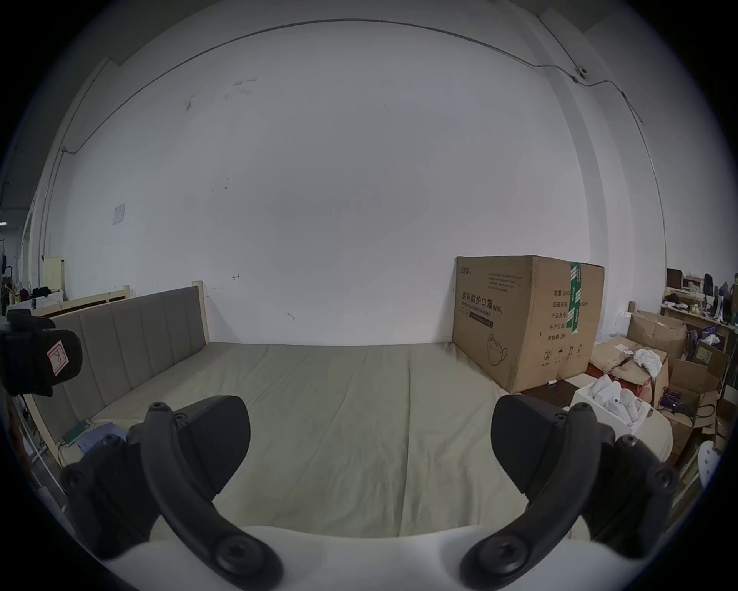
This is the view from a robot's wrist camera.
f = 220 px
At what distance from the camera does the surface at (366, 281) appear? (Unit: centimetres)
About 115.8 cm.

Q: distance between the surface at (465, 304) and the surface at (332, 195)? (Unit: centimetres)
About 91.2 cm.

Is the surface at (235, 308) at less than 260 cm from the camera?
Yep.

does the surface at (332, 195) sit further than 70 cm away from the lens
Yep.

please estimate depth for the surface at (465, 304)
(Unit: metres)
About 1.076 m.

